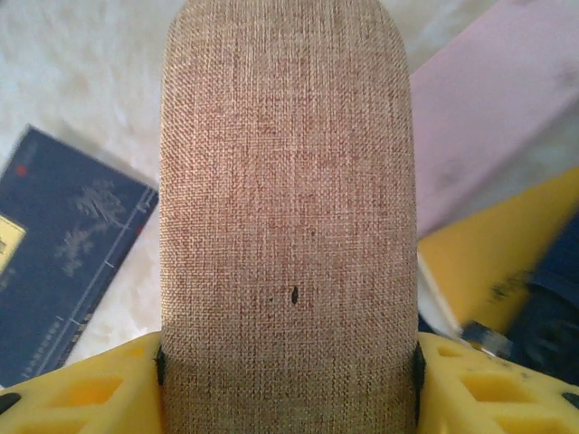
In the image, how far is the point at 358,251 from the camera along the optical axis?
73 mm

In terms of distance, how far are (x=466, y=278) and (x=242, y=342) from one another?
19.4cm

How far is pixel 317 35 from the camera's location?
7.5 cm

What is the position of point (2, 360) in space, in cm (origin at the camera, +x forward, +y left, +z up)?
(26.8, 21.9, -10.6)

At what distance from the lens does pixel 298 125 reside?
0.073m

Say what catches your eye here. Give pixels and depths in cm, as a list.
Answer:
- tan woven pouch (289, 227): 7.2 cm

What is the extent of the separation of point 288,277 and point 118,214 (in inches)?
9.96

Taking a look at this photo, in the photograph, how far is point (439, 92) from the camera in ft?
0.798

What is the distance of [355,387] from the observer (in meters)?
0.072

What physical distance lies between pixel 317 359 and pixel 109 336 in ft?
0.828

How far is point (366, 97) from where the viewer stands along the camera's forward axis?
0.246 ft

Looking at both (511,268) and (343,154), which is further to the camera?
(511,268)

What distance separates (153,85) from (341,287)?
1.036 feet

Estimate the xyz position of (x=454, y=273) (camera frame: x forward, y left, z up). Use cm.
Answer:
(22.5, -10.5, -3.3)

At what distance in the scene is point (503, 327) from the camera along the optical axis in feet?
0.689

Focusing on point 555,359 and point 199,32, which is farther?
point 555,359

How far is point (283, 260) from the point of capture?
0.071 metres

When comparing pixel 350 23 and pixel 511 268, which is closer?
pixel 350 23
